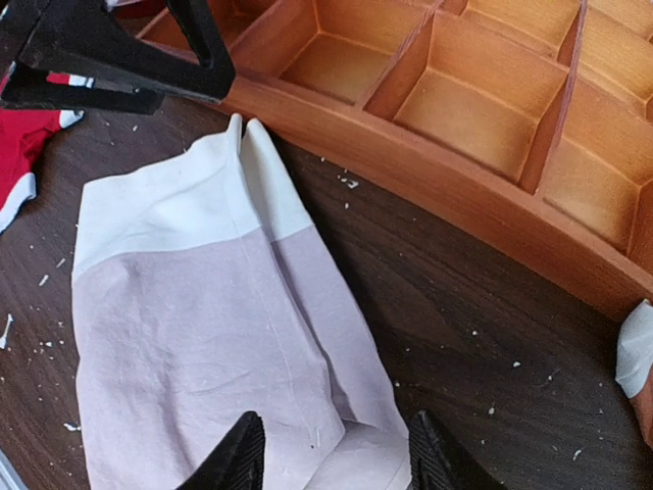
Camera distance of pixel column 370, row 365 in metres? Round it. Answer: approx. 0.15 m
Quick check: how far is pixel column 174, row 424 from pixel column 132, row 223 in metres? Round it. Answer: approx. 0.12 m
Depth of pixel column 307, row 386 from the viewer in metres? Round it. Answer: approx. 0.15 m
Relative to the camera, is pixel column 624, row 265 farther off than pixel column 132, row 223? Answer: no
